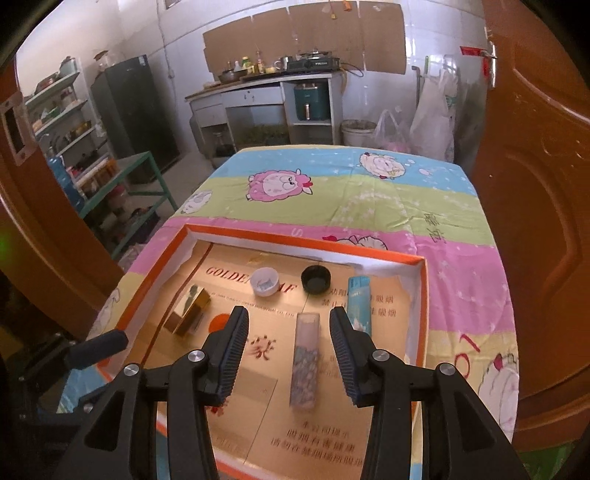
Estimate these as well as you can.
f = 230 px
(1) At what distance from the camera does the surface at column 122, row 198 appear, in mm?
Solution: roughly 1591 millimetres
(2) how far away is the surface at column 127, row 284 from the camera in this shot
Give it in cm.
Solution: roughly 27.2 centimetres
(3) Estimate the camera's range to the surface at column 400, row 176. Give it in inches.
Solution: roughly 14.0 inches
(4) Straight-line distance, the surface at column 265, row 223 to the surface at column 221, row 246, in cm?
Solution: roughly 7.0 centimetres
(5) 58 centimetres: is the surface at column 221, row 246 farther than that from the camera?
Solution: no
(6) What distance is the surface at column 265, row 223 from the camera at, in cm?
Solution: roughly 31.7 centimetres
